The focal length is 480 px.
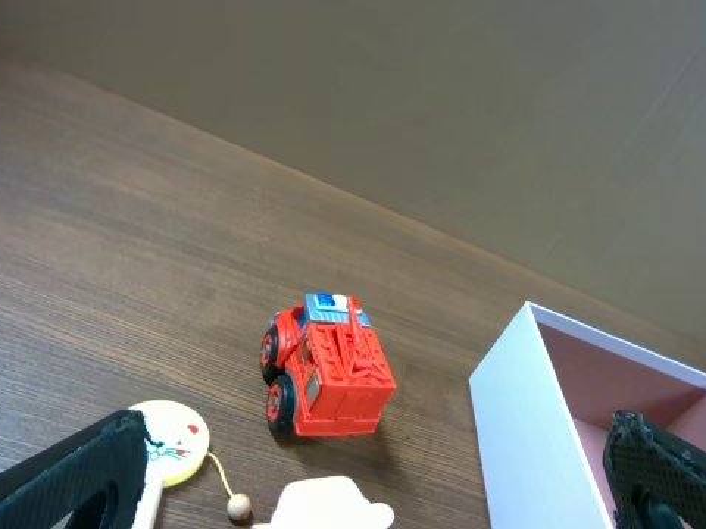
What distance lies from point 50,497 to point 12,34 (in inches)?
27.23

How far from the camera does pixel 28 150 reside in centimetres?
43.4

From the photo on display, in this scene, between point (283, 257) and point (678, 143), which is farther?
point (678, 143)

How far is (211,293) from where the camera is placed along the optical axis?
0.373 m

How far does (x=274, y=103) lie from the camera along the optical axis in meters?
0.581

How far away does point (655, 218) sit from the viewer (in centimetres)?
59.0

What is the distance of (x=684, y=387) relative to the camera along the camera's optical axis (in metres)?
0.383

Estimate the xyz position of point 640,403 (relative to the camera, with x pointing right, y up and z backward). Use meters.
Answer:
(0.249, -0.121, -0.397)

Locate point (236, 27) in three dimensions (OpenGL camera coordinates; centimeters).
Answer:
(-13.0, 26.6, -54.1)

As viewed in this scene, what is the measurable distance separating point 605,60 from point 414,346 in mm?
379

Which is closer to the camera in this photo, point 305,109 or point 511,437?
point 511,437

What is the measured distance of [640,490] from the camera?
0.080 meters

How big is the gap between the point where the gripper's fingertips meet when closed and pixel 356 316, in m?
0.203

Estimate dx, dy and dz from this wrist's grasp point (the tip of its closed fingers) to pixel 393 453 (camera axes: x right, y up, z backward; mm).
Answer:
(22, -90, -217)

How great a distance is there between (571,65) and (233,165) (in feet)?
1.305

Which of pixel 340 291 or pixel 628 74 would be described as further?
pixel 628 74

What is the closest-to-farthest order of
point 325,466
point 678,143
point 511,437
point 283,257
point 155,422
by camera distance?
point 155,422, point 325,466, point 511,437, point 283,257, point 678,143

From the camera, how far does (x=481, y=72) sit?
0.530 meters

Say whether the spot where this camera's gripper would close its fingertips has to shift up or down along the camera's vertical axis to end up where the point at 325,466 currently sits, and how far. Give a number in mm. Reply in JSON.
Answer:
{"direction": "down", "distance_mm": 87}

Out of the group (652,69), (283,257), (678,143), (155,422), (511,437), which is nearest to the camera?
(155,422)

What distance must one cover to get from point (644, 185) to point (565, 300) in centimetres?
17.3

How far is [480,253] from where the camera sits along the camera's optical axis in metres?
0.633

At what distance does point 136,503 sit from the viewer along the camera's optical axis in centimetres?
9.5

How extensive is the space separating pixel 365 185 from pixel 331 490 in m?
0.446

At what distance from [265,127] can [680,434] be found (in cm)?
54.4

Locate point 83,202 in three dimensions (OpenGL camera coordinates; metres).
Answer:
(-0.222, 0.051, -0.404)

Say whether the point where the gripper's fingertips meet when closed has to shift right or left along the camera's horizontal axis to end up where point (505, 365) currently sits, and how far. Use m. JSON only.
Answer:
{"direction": "right", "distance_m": 0.114}
